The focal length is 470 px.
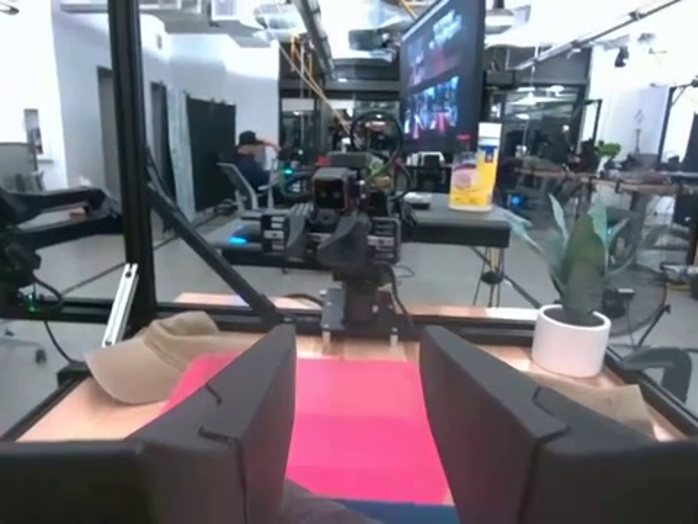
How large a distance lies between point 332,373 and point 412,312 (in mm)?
322

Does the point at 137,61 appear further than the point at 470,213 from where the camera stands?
No

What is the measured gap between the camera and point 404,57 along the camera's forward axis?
138.7 cm

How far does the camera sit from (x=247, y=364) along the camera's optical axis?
0.081 metres

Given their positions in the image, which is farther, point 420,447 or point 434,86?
point 434,86

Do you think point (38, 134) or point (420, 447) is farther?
point (38, 134)

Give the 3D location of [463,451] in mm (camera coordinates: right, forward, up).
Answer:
(20, 83, -33)

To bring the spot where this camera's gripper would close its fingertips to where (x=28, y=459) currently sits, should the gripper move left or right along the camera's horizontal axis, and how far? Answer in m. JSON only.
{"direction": "left", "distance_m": 0.027}

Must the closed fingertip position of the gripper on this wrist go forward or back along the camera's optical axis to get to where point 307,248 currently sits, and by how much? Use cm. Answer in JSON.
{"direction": "forward", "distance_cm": 49.1}

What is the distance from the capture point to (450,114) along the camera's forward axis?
109.0 cm

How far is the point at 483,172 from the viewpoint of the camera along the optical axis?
113.0 centimetres

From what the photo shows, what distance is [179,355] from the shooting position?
59.3 cm

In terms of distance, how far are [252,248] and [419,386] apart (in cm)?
63.4

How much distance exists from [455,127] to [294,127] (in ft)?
12.890

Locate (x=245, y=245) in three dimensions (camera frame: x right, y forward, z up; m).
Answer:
(-0.242, 1.078, 0.039)

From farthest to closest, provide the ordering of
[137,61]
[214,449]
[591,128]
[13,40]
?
[591,128] → [13,40] → [137,61] → [214,449]

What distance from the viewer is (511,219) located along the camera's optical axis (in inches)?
43.13

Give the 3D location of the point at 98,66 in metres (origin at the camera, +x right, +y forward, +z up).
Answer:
(-2.559, 4.617, 1.996)

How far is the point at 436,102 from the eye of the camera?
1167mm

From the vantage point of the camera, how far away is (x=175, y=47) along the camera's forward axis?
495.2 cm

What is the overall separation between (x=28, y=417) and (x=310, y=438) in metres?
0.326

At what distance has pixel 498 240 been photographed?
3.537 ft

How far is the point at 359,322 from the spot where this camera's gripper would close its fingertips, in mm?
648

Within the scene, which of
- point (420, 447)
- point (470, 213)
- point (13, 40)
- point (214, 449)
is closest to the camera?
point (214, 449)

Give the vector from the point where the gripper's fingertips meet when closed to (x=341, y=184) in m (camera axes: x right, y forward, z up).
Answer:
(-0.014, 0.487, 0.117)

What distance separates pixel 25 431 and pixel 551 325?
0.674m

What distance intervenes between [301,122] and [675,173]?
318.3cm
